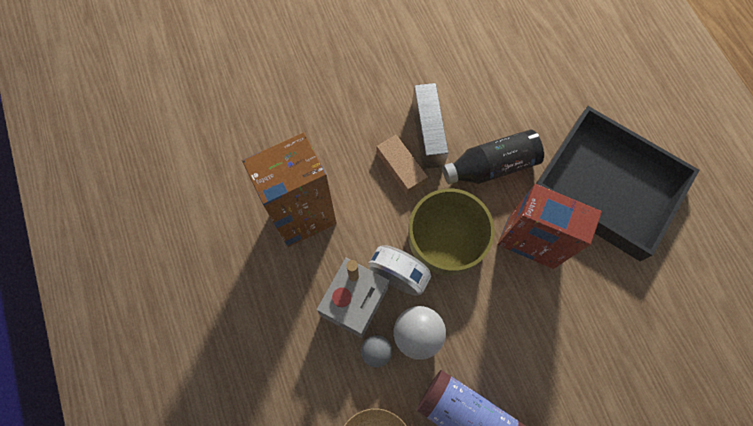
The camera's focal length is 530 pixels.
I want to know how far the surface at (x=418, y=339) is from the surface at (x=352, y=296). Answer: 10 cm
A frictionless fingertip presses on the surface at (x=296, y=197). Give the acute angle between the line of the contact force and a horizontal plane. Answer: 0 deg
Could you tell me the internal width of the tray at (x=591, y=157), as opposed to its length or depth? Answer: 15 cm
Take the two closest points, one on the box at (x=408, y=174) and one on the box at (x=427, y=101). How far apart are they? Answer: 1 cm
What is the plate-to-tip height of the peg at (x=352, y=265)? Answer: 7 cm
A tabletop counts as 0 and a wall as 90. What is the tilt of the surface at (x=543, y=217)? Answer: 1 deg
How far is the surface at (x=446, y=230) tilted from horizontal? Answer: 0 deg
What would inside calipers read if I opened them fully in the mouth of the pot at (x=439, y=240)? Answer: 11 cm
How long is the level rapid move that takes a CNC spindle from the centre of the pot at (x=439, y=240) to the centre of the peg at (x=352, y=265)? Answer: 15 cm
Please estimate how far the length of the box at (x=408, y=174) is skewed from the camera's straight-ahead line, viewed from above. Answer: 35 deg
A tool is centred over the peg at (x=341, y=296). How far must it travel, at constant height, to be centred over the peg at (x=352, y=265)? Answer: 3 cm
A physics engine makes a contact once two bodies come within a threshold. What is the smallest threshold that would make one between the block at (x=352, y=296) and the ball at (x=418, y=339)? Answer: 3 cm
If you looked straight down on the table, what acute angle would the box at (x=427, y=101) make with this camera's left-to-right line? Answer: 83 deg
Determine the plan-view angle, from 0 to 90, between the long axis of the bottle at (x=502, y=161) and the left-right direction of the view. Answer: 19 deg
